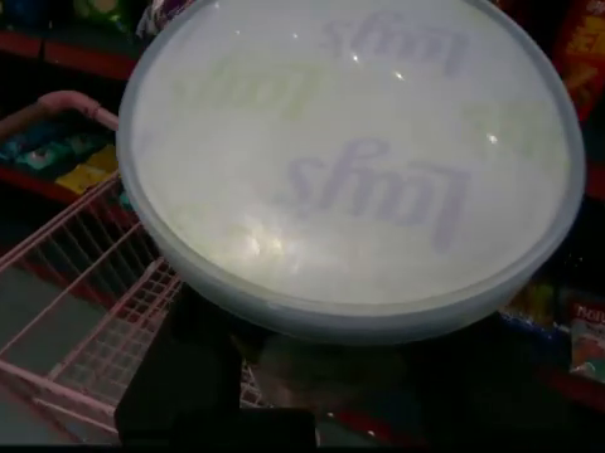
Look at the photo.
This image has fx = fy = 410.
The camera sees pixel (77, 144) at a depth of 49.9 inches.
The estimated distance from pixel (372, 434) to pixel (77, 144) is 48.3 inches.
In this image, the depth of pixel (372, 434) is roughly 42.3 inches.
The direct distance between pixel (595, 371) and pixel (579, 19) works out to 23.8 inches.
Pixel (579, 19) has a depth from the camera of 20.1 inches.
